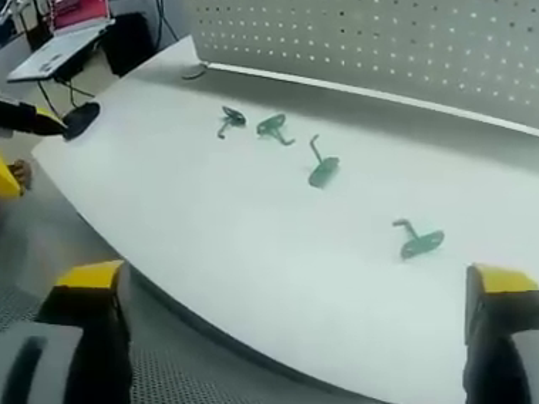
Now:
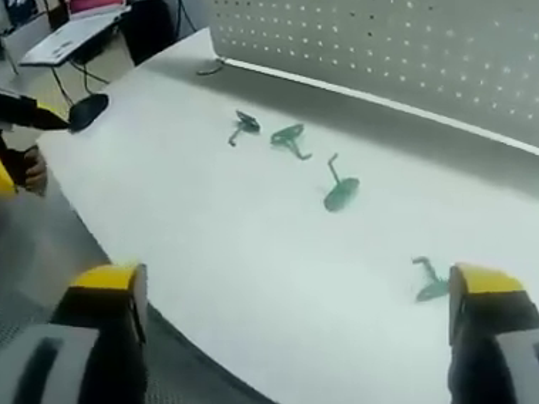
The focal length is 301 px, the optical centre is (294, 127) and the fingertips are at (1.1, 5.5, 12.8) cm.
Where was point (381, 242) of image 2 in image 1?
[363, 211]
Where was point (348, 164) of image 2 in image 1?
[328, 145]
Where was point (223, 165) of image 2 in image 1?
[212, 157]
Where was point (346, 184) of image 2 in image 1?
[327, 163]
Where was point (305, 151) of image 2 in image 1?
[288, 137]
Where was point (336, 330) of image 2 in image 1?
[328, 292]
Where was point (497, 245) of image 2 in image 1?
[473, 208]
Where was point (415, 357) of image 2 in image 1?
[404, 312]
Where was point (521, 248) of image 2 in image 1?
[497, 210]
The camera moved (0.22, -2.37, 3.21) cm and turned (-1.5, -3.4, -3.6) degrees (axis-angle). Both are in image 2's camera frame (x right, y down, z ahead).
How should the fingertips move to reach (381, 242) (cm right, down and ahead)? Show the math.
Same point in image 1: (363, 211)
Lens distortion: too large to triangulate
Depth ~ 25.5 cm
Right of the camera ~ 8.1 cm
Down from the camera ~ 10.6 cm
Offset = (right, down, depth) - fingertips = (8.1, 10.6, 25.5) - (1.1, 5.5, 12.8) = (7.0, 5.1, 12.7) cm
Between the fingers? no
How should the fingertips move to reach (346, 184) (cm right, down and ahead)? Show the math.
Same point in image 1: (327, 163)
Lens distortion: small
Corrected for the turn = (327, 163) rotated by (1.5, 3.4, 3.6) degrees = (343, 158)
Parallax in y = 158 - 184 = -26 px
Pixels from centre = 158 - 127 = 31 px
Depth = (focal length * move down - pixels from centre * move ahead) / parallax = (301 * (-2.37) - 31 * 3.21) / (-26) = (-713.37 - 99.51) / (-26) = -812.88 / (-26) = 31.3 cm
Right of the camera = (x - centre x) * depth / focal length = (346 - 294) * 31.3 / 301 = 5.4 cm
Down from the camera = (y - centre y) * depth / focal length = (184 - 127) * 31.3 / 301 = 5.9 cm
Offset = (right, down, depth) - fingertips = (5.4, 5.9, 31.3) - (1.1, 5.5, 12.8) = (4.3, 0.4, 18.5) cm
Between the fingers? no
